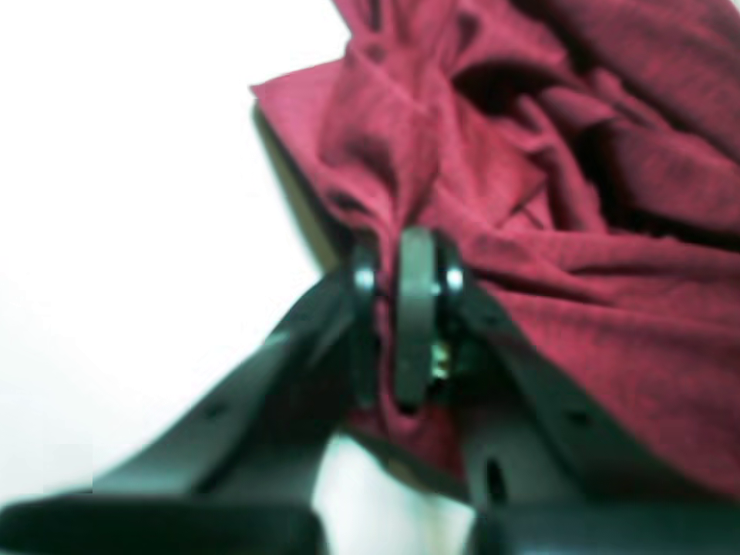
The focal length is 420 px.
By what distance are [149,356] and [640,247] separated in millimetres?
160

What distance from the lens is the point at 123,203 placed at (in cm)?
11.7

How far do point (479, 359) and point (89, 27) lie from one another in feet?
0.466

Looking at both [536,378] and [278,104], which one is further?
[278,104]

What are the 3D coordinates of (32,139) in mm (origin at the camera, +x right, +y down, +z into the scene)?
(-87, -36, 114)

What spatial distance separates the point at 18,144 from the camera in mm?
113

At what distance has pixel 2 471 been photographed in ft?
0.316

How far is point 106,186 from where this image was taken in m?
0.117

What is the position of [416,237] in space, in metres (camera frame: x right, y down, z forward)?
(0.012, -0.010, 0.104)

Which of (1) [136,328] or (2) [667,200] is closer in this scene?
(1) [136,328]

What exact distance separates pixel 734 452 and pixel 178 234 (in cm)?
19.5

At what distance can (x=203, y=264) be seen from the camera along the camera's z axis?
120 mm

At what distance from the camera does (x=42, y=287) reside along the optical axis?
0.351 feet

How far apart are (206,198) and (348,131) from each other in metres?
0.045

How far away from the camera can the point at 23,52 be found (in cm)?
11.8

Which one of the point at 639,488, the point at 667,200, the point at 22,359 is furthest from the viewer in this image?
the point at 667,200

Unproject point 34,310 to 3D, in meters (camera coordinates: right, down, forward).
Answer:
(-0.081, 0.008, 0.105)

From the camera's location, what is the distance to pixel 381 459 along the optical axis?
126 mm

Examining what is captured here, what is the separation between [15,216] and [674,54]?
8.84 inches

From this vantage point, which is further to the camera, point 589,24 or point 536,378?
point 589,24

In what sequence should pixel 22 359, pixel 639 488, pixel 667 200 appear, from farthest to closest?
pixel 667 200 → pixel 22 359 → pixel 639 488

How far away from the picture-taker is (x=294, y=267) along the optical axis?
0.129m
